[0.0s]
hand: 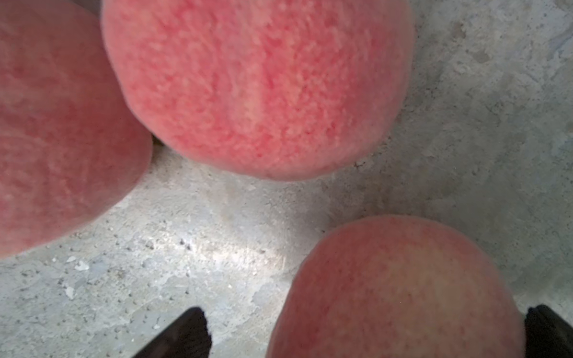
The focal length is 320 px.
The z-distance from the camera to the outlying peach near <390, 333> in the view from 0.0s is 0.073m.
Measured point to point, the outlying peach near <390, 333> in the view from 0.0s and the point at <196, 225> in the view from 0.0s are 0.100m apart.
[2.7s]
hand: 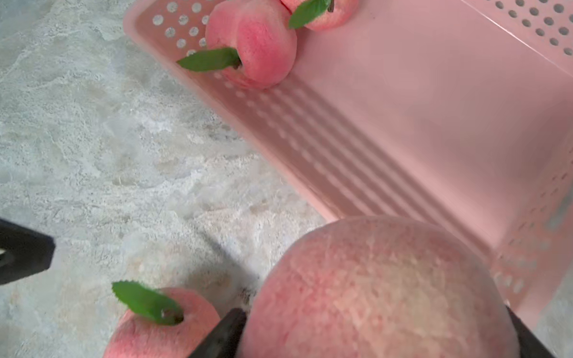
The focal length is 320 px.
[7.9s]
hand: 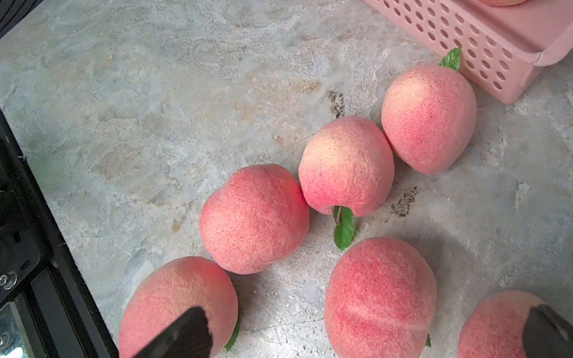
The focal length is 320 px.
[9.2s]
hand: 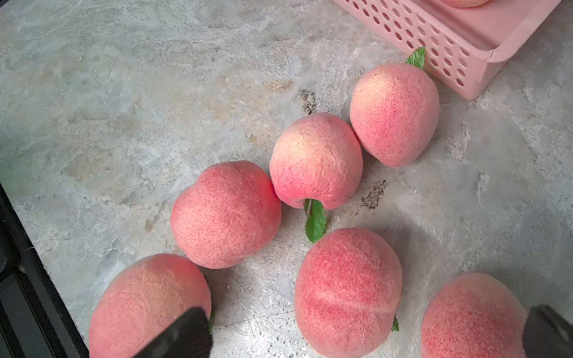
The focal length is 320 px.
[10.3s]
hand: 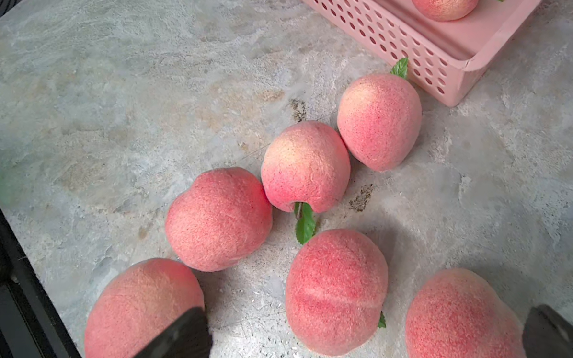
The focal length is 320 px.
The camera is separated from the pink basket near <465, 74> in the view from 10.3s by 0.220m.
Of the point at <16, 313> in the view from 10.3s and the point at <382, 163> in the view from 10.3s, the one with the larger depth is the point at <16, 313> in the view from 10.3s.
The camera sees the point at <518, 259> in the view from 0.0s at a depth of 0.125m.
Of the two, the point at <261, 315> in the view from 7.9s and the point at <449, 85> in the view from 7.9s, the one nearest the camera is the point at <449, 85> in the view from 7.9s.
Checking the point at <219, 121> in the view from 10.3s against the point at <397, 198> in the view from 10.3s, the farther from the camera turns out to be the point at <219, 121> in the view from 10.3s.
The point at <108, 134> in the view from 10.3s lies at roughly 0.423m from the camera.
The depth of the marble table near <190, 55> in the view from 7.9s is 0.407m.
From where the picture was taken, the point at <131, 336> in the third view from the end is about 0.253m away.
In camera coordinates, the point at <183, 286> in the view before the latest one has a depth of 0.270m.
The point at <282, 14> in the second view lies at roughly 0.272m from the camera.
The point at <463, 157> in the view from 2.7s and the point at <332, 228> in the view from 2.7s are 0.228m apart.
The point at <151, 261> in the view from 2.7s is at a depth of 0.322m.
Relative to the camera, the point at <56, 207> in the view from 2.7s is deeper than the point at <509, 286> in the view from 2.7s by 0.163m.
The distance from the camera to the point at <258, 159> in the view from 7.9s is 0.331m.
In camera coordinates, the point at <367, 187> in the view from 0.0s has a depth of 0.133m.
